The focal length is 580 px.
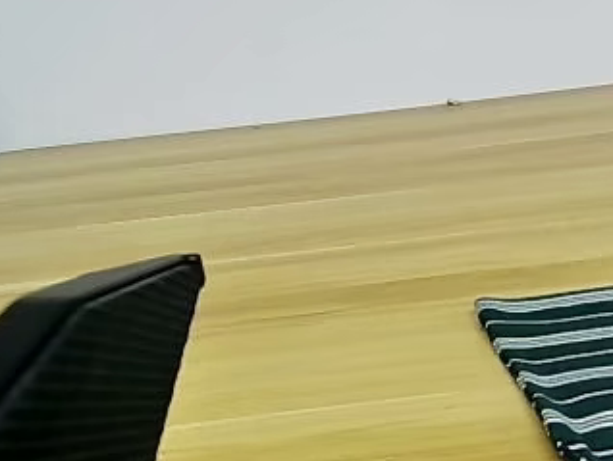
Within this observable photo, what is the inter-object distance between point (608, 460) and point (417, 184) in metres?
0.364

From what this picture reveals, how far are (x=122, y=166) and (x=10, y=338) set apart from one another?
0.710 m

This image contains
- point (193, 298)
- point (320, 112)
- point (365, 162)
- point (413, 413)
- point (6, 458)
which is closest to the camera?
point (6, 458)

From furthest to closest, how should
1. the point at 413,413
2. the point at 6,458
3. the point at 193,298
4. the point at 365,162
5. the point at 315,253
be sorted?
the point at 365,162
the point at 315,253
the point at 413,413
the point at 193,298
the point at 6,458

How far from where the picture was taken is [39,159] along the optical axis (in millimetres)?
825

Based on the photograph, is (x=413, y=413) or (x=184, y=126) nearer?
(x=413, y=413)

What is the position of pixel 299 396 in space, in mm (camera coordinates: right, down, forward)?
(-3, 87, 314)

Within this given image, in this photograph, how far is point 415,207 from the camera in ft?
1.693

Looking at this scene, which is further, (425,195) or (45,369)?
(425,195)

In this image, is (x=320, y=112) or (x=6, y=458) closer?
(x=6, y=458)

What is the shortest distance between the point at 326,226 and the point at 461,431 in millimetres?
261

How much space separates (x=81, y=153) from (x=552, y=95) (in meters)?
0.644

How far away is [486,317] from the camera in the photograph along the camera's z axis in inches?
13.31

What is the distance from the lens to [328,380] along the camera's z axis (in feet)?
1.055

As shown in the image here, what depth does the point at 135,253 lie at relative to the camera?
0.511 metres

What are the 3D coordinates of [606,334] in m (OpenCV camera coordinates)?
(0.168, 0.059, 0.308)

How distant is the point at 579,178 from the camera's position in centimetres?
51.8

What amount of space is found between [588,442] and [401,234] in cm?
25.3

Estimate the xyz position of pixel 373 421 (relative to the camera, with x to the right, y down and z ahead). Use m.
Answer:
(0.033, 0.093, 0.286)

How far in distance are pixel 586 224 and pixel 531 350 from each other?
0.176 metres

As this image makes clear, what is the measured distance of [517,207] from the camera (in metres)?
0.483

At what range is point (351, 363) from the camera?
333 millimetres

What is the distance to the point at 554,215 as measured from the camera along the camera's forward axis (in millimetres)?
457
